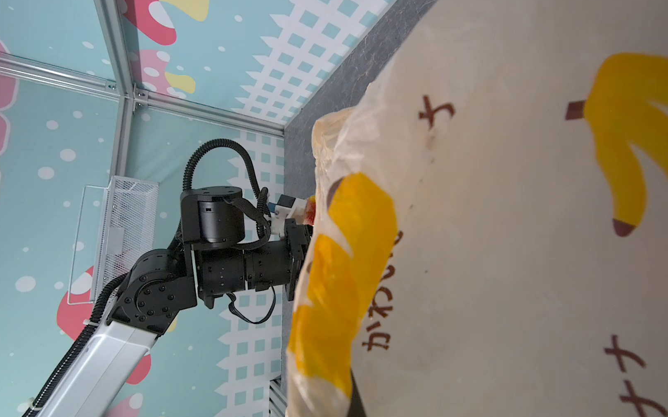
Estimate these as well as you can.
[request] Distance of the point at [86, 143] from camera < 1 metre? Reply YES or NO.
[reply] YES
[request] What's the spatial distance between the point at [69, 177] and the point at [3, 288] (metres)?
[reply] ~0.246 metres
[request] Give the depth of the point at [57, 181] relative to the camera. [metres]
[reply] ~0.630 metres
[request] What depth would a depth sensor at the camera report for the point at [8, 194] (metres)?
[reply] ~0.588 metres
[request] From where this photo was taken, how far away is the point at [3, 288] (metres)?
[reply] ~0.562 metres
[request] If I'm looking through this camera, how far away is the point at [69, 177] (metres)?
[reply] ~0.643 metres
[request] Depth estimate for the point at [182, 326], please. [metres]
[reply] ~0.705 metres
